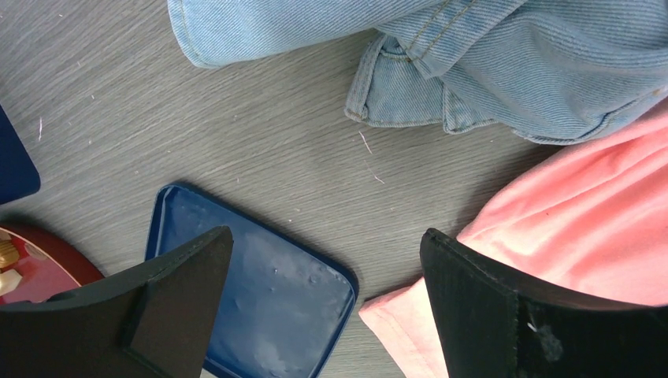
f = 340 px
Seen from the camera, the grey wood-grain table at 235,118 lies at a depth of 24.8 centimeters.
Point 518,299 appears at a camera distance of 7.3 centimeters.
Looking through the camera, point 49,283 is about 39.7 centimeters away.
